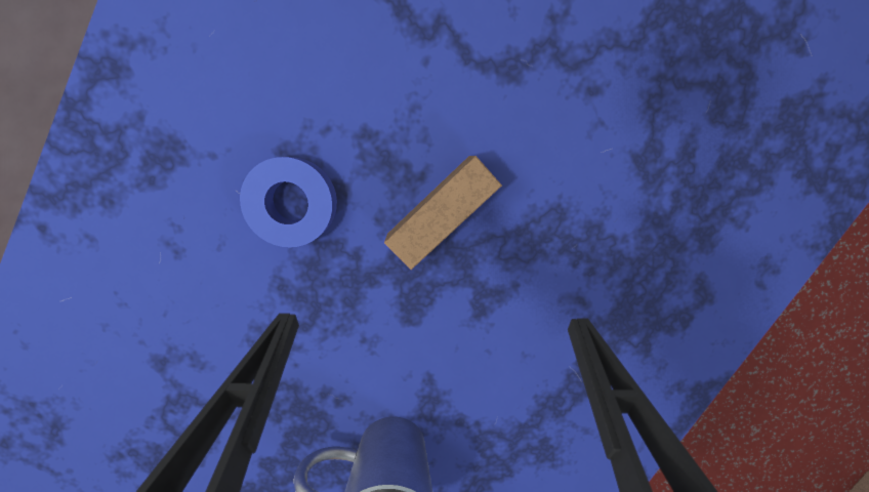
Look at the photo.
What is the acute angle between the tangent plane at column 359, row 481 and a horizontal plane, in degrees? 85
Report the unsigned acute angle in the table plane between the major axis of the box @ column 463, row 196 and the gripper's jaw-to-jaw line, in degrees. 44
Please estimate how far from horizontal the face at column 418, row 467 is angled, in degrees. 85
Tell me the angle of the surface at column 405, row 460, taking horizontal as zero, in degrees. 85
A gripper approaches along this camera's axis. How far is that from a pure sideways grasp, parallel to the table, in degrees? 77
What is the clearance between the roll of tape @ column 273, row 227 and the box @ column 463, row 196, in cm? 4
